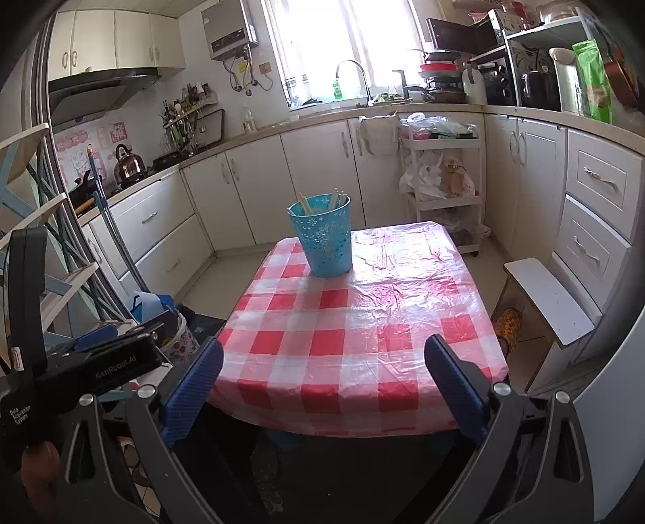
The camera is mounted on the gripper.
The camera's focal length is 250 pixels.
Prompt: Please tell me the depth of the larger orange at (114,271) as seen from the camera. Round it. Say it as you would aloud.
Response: not in view

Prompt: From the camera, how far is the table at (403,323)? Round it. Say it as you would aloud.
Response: forty centimetres

